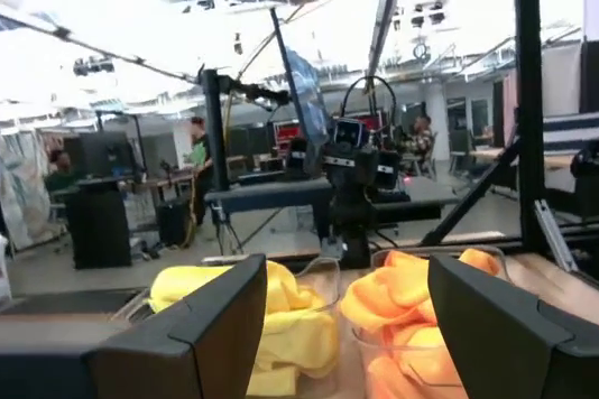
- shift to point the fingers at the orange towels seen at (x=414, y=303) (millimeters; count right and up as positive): (88, -163)
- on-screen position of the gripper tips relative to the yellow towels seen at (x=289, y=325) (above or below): above
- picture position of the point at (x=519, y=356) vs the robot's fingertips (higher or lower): lower
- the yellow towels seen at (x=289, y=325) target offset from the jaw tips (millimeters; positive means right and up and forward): (-37, -179, 201)
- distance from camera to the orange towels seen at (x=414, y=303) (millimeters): 366
